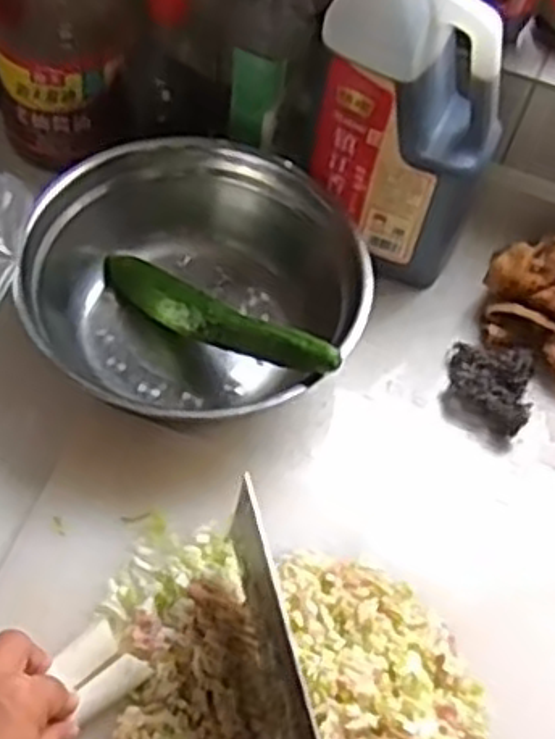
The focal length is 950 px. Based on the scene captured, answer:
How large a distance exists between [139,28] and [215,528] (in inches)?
15.57

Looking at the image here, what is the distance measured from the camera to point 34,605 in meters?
0.614

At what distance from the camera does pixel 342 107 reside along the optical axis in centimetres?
70.4

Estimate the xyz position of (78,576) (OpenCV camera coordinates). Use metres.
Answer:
(-0.134, 0.139, 0.629)

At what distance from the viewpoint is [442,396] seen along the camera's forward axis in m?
0.772

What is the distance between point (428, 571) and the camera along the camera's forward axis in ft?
2.278

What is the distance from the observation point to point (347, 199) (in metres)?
0.764

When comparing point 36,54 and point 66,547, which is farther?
point 36,54

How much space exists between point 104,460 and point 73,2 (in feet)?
1.158

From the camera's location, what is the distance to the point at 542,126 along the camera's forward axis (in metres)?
0.889

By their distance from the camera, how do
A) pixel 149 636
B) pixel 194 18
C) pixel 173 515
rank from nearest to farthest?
pixel 149 636 → pixel 173 515 → pixel 194 18

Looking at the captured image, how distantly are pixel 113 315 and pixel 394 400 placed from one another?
0.778 ft

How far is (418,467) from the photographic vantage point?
2.423ft

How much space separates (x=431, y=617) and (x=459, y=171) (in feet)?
1.070

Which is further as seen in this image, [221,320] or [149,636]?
[221,320]

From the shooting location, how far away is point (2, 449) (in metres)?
0.684

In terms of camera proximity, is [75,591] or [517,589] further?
[517,589]

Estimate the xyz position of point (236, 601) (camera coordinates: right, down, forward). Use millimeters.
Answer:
(-27, 150, 610)

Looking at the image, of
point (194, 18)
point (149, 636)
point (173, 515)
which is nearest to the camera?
point (149, 636)

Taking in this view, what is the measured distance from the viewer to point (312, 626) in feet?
2.012

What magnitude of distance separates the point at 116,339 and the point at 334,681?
323 mm

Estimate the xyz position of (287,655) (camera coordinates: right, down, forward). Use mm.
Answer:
(5, 153, 507)

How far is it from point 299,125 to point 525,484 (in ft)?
1.129
